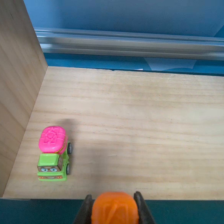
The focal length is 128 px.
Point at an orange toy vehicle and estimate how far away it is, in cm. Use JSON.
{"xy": [114, 211], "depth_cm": 6.6}
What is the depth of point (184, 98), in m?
0.22
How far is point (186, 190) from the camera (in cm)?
14.9
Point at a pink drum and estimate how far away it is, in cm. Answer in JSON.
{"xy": [52, 139], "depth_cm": 13.2}
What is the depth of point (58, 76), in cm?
22.1
